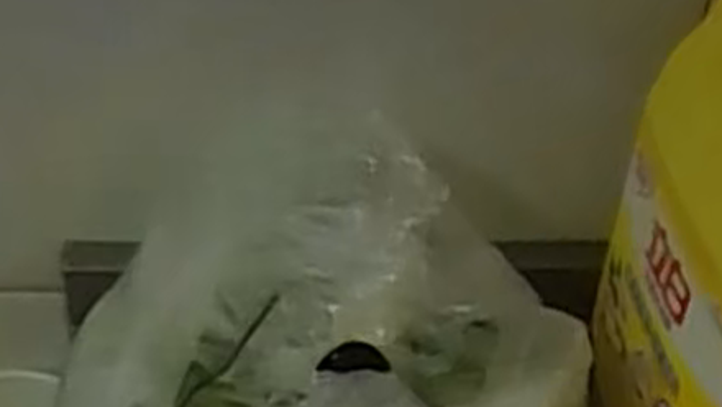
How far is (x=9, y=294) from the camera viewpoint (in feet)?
2.38

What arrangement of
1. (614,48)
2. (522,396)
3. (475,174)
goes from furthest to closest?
(475,174) → (614,48) → (522,396)

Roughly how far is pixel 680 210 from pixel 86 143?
341 millimetres

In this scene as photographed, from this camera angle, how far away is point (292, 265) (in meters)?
0.60

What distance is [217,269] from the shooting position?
59.4 centimetres

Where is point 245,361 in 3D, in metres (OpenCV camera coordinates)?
(-0.055, 0.075, 0.583)

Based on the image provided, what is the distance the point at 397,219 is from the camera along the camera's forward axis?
1.831ft

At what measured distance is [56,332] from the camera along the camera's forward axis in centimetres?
74.4

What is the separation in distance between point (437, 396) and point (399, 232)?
0.254 ft

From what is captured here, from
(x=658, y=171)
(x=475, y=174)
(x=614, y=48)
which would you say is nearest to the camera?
(x=658, y=171)

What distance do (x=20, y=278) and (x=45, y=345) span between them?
0.169ft

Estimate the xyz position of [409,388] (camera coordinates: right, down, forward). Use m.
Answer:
(0.021, 0.082, 0.543)

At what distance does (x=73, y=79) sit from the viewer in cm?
67.1

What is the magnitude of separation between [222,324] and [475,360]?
5.00 inches

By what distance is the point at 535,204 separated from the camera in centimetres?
75.3

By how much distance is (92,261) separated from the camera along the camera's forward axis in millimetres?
697

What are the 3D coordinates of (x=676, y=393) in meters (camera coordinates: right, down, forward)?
(0.146, 0.088, 0.567)

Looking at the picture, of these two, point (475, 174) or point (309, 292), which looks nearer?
point (309, 292)

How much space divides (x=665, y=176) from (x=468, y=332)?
0.384 feet

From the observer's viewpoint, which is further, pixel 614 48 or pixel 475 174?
pixel 475 174

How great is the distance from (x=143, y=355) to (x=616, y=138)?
31.5 centimetres

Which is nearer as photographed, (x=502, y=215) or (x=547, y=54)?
(x=547, y=54)

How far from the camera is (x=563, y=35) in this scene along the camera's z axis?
65.7 cm
